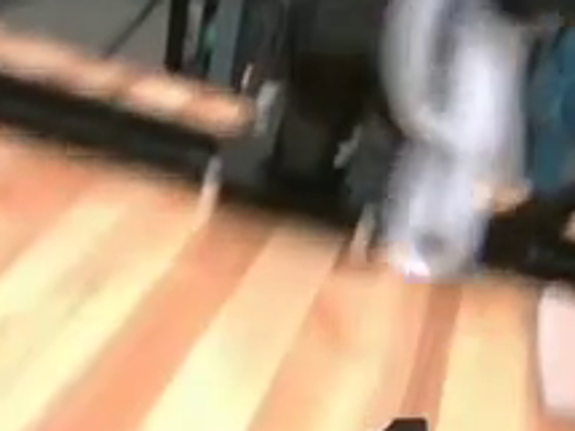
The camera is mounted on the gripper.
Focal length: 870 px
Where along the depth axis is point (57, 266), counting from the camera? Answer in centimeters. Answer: 51.7cm
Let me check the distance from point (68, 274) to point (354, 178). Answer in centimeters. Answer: 21.0cm
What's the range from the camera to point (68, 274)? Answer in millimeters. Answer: 514mm
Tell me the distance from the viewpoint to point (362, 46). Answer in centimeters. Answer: 56.0cm
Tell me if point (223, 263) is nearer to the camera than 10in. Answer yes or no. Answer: No
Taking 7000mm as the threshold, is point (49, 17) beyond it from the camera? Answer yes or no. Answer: No
